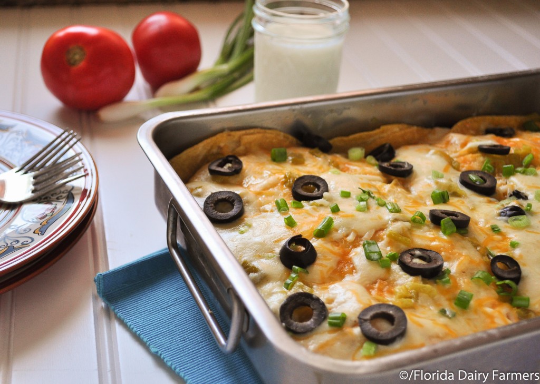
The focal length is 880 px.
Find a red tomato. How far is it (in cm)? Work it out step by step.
Pixel: (87, 66)
Edges: (41, 57), (134, 77)
Size in pixels = √((134 − 41)² + (77 − 57)²) = 95 px
Real size ≈ 6.4 cm
Depth = focal length × real size ÷ size in pixels = 880 × 6.4 ÷ 95 = 59.3 cm
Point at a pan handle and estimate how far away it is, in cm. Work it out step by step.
Pixel: (198, 294)
Edges: (169, 203), (236, 347)
Size in pixels = √((236 − 169)² + (347 − 203)²) = 159 px
Real size ≈ 7.5 cm
Depth = focal length × real size ÷ size in pixels = 880 × 7.5 ÷ 159 = 41.5 cm
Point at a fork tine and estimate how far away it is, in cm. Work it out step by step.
Pixel: (51, 151)
Edges: (23, 171), (76, 134)
Size in pixels = √((76 − 23)² + (171 − 134)²) = 65 px
Real size ≈ 3.7 cm
Depth = focal length × real size ÷ size in pixels = 880 × 3.7 ÷ 65 = 50.1 cm
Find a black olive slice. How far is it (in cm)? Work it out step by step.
Pixel: (386, 315)
Edges: (358, 322), (406, 324)
Size in pixels = √((406 − 358)² + (324 − 322)²) = 48 px
Real size ≈ 2.2 cm
Depth = focal length × real size ÷ size in pixels = 880 × 2.2 ÷ 48 = 40.3 cm
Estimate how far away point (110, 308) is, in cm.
45.1
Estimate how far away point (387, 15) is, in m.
0.79
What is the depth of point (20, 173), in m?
0.50
